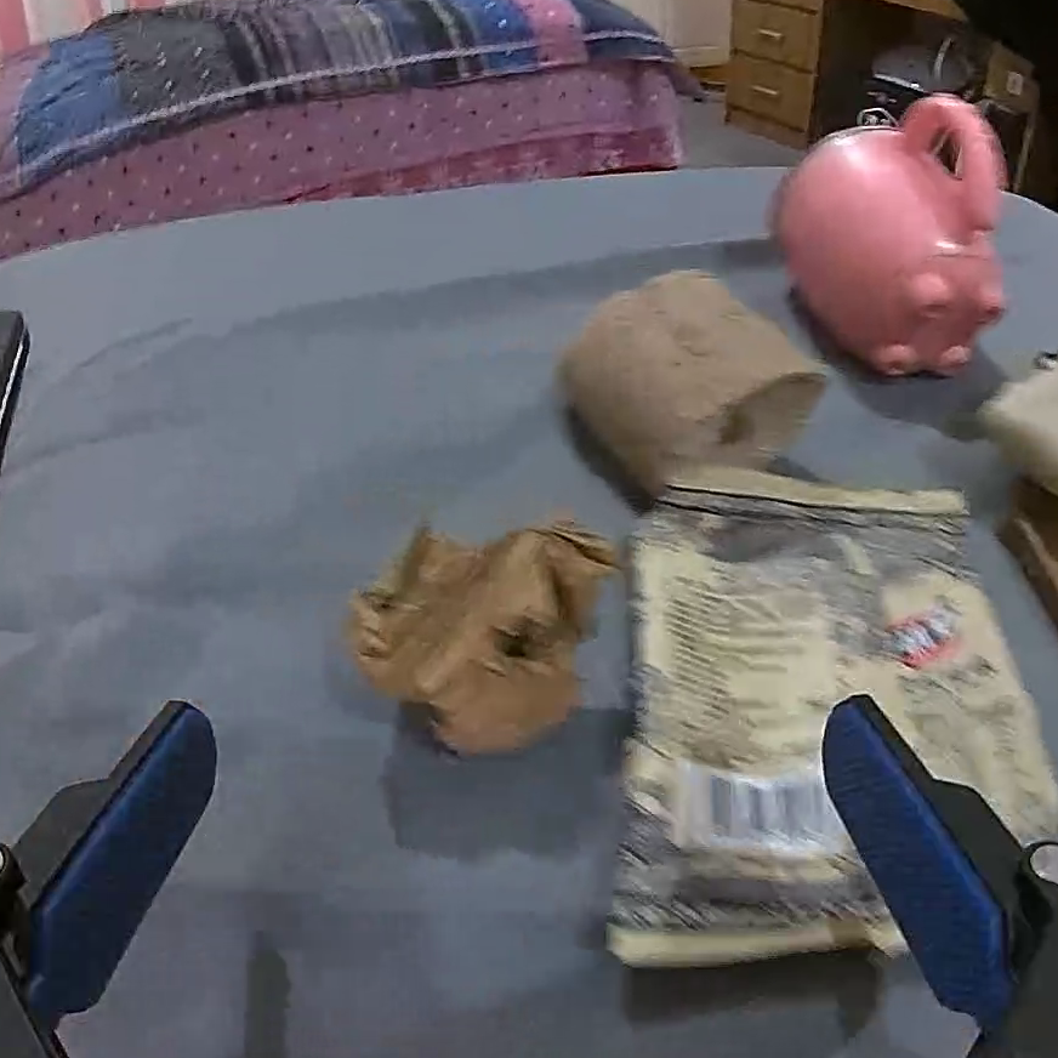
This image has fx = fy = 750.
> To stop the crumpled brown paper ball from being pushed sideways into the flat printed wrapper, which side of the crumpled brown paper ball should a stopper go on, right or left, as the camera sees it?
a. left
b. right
b.
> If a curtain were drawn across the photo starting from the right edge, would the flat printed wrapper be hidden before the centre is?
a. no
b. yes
b.
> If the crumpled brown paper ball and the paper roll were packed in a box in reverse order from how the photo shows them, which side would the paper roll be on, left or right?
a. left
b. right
a.
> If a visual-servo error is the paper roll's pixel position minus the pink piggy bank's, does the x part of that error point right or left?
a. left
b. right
a.
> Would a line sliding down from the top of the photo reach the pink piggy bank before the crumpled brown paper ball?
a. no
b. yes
b.
